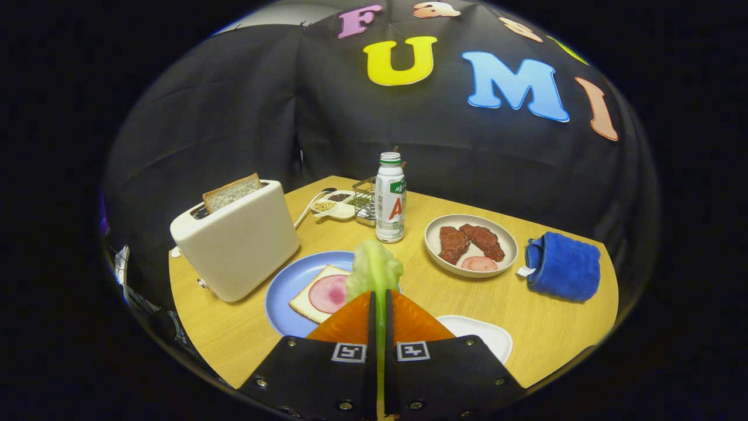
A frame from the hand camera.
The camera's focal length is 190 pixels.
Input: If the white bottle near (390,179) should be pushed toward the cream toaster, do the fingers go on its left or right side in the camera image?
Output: right
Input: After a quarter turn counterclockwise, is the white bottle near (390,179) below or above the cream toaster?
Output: above
